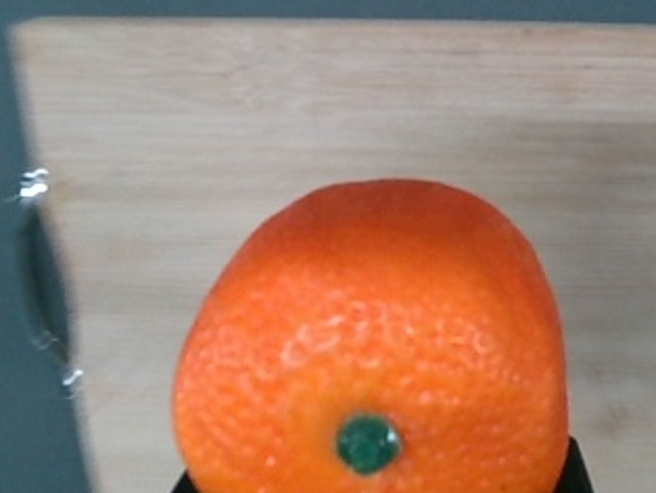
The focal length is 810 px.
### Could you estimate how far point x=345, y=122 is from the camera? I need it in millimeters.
Relative to the camera, point x=345, y=122 sits at a depth of 326 millimetres.

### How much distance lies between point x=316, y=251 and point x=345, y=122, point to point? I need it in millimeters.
Measured point to point, point x=316, y=251 and point x=345, y=122 are 205 millimetres apart.

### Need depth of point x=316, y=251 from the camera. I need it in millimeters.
From the lens, point x=316, y=251 is about 128 millimetres away.

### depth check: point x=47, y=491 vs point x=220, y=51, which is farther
Checking point x=47, y=491 against point x=220, y=51, the farther from the camera turns out to be point x=47, y=491.

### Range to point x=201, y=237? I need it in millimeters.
As far as I can tell, point x=201, y=237 is 358 millimetres from the camera.

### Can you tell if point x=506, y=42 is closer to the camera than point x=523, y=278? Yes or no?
No

